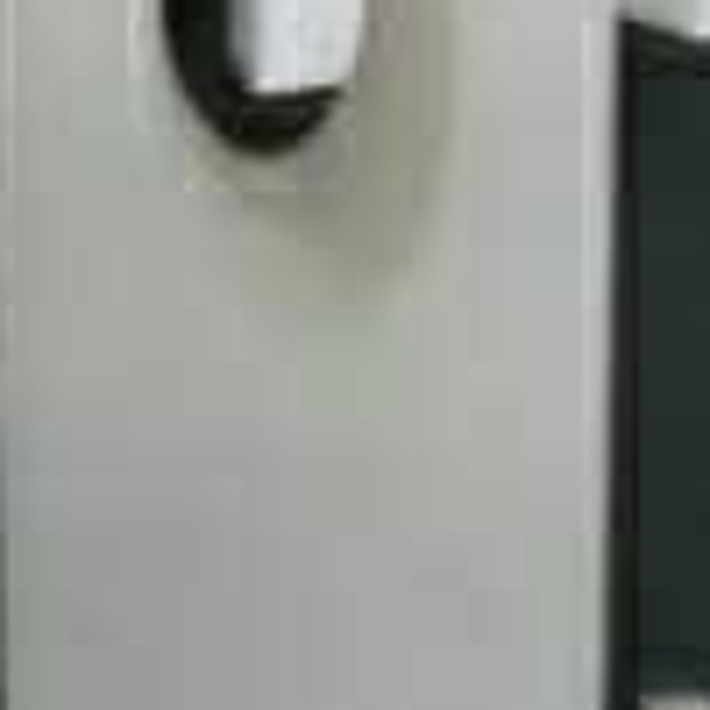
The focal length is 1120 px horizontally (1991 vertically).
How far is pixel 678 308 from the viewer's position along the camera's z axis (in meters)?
0.223

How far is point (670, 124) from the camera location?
0.712ft

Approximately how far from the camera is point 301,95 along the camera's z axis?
204mm

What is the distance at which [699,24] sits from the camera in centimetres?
18.6

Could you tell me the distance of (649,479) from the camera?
8.92 inches

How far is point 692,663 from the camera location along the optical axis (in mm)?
233
